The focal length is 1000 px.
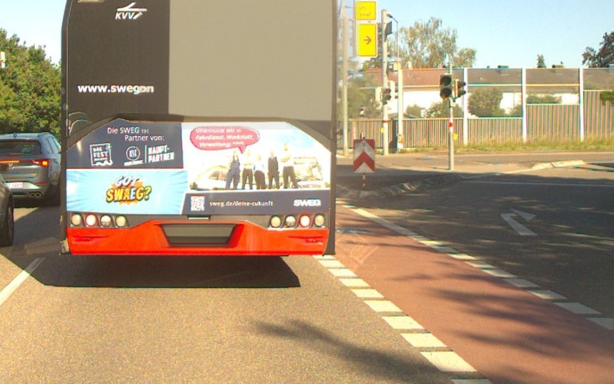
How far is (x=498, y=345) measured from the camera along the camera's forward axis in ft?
24.4

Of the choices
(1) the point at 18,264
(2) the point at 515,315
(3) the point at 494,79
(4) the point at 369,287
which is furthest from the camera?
(3) the point at 494,79

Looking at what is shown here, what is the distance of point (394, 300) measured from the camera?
925cm

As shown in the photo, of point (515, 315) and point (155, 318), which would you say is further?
point (515, 315)

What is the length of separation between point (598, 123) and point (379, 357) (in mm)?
64235

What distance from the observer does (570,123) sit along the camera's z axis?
6789 centimetres

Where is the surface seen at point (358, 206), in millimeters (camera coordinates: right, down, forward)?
(1013, 260, 20069)

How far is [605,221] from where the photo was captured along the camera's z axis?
17.9m

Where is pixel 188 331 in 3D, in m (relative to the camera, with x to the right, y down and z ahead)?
(-0.90, 1.01, 7.65)

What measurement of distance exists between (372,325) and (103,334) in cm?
214

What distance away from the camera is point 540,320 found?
857 cm

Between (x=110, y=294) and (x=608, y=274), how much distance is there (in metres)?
5.50

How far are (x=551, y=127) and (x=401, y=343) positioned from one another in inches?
2447

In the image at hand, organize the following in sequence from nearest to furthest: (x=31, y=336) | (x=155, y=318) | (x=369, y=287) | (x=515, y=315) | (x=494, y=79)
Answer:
(x=31, y=336), (x=155, y=318), (x=515, y=315), (x=369, y=287), (x=494, y=79)

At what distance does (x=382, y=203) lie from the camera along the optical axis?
68.8ft

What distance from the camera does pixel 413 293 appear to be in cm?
968

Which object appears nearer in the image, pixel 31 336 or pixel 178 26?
pixel 31 336

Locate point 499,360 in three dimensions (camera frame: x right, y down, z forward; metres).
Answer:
(1.29, 1.08, 7.03)

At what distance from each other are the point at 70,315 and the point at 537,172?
84.3 ft

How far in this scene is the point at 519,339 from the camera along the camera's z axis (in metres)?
7.79

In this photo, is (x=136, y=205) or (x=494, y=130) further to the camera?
(x=494, y=130)

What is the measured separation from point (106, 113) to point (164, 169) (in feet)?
2.30

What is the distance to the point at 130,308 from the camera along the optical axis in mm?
8576
